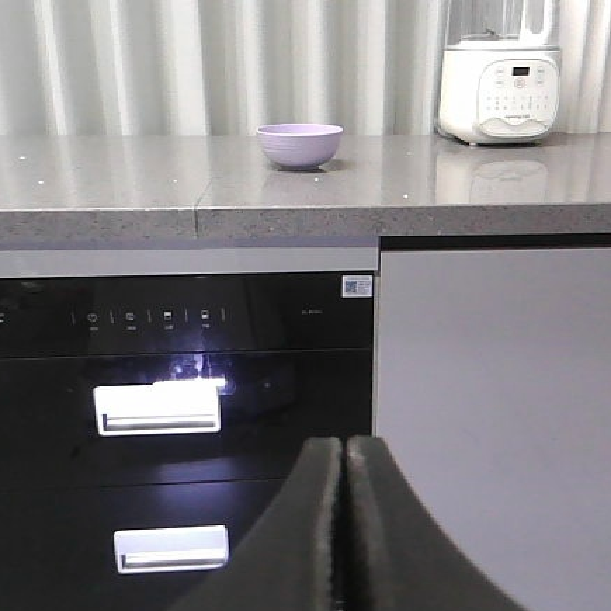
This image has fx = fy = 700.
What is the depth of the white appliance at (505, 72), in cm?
126.1
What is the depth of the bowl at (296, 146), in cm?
104.1
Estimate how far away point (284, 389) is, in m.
0.952
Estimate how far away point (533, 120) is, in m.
1.238
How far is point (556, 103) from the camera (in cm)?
123.9
